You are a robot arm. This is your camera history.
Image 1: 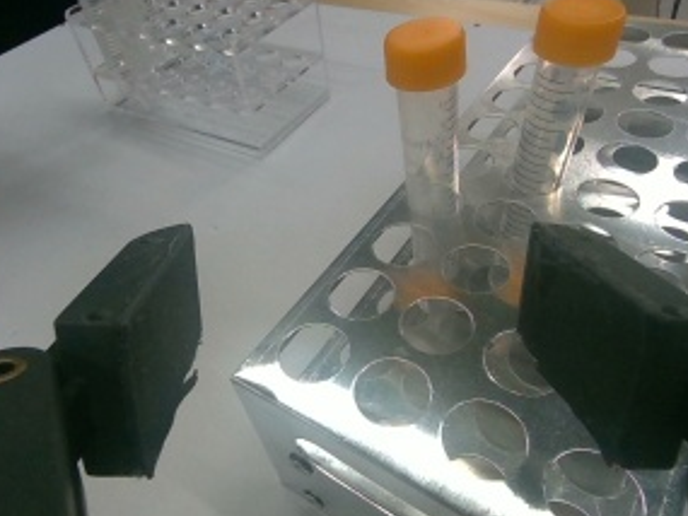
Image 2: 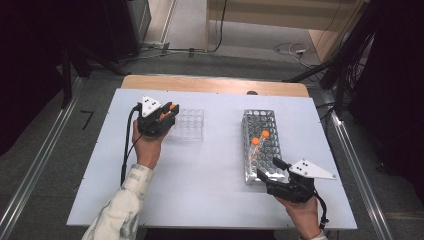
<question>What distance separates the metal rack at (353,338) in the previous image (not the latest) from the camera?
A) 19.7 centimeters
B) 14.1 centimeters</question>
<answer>B</answer>
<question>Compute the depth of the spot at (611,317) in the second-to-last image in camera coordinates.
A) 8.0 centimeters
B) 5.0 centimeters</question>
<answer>A</answer>
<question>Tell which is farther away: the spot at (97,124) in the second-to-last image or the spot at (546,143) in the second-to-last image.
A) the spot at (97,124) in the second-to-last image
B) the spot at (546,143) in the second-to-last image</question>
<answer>A</answer>
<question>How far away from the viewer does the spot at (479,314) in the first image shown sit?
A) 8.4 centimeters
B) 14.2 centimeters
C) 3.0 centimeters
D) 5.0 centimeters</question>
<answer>B</answer>
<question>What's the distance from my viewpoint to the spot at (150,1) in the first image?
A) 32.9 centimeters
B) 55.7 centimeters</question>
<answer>A</answer>
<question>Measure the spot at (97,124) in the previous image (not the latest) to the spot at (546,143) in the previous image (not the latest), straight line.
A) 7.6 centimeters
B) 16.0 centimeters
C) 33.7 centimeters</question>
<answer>C</answer>
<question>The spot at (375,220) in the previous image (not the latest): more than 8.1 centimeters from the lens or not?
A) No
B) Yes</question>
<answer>B</answer>
